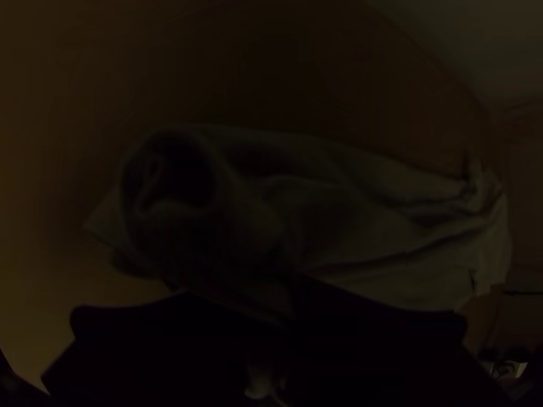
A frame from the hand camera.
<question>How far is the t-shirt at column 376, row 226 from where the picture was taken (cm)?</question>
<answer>Its depth is about 16.5 cm.</answer>
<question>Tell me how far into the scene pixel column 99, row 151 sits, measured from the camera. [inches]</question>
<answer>It's roughly 3.9 in from the lens.</answer>
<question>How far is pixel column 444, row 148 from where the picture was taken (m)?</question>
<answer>It's 0.270 m away.</answer>
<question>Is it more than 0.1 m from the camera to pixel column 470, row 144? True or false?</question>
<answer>True</answer>
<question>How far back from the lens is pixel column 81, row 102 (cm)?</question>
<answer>9.3 cm from the camera.</answer>
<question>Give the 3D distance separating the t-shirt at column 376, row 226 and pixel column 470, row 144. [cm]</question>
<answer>35.3 cm or so.</answer>
